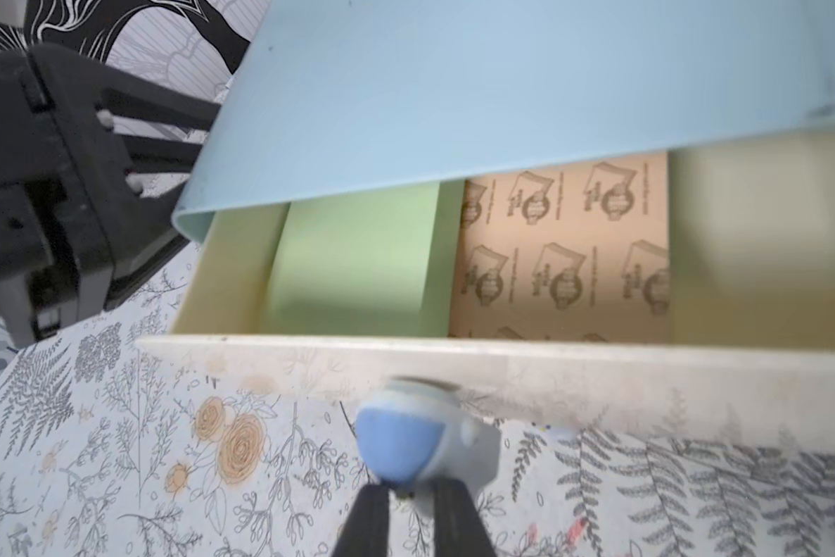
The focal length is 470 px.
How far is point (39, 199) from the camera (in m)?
0.129
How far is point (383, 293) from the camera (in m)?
0.134
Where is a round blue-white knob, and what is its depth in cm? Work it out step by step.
Location: (404, 443)
Opposite edges: (354, 425), (499, 458)
Apparent span = sqrt((499 - 354)**2 + (458 - 425)**2) = 149 px
Physical span ~ 3.3 cm
Depth = focal length * physical span / apparent span = 470 * 3.3 / 149 = 10.4 cm
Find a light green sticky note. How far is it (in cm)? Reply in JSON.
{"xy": [354, 253], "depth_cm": 14.6}
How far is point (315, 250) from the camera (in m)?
0.154
